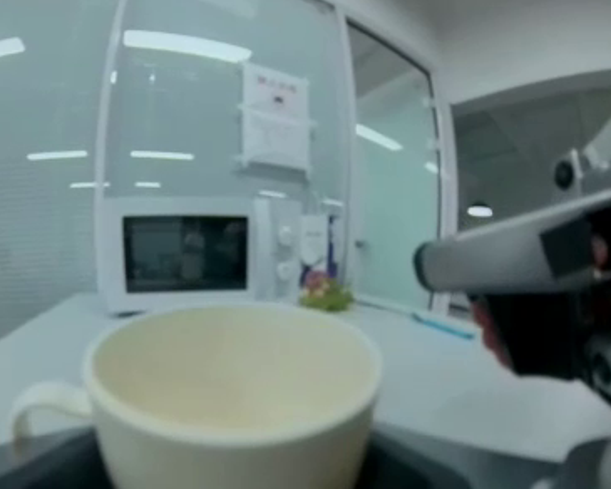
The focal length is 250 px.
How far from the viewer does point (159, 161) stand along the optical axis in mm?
792

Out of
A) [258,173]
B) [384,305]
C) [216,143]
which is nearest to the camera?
[384,305]

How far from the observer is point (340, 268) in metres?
1.26

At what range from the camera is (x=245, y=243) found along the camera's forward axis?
0.52 meters

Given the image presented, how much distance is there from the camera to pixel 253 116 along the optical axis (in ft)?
3.26

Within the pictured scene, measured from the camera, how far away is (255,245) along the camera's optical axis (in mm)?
529

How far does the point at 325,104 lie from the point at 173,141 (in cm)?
74.5

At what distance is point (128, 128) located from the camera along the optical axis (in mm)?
730

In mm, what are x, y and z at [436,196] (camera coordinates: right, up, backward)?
(910, 348, -1814)

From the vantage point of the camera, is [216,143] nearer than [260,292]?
No

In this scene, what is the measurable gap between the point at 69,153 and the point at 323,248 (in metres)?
0.94

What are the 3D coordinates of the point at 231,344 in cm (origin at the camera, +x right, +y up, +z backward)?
(-3.8, -5.3, -12.3)

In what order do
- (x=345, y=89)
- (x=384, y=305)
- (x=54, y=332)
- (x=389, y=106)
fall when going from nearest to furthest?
(x=54, y=332) → (x=384, y=305) → (x=345, y=89) → (x=389, y=106)

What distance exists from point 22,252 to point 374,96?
231.3 cm

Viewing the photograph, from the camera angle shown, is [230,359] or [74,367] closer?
[230,359]

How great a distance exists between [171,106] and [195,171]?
267 mm

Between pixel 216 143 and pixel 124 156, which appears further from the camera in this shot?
pixel 216 143

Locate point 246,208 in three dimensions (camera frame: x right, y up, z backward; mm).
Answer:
(-119, 78, -526)

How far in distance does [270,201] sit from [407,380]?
1.346ft

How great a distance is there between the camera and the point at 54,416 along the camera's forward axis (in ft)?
0.37

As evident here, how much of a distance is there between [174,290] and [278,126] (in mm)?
854

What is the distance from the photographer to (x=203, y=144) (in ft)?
2.90

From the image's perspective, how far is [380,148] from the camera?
2013 millimetres
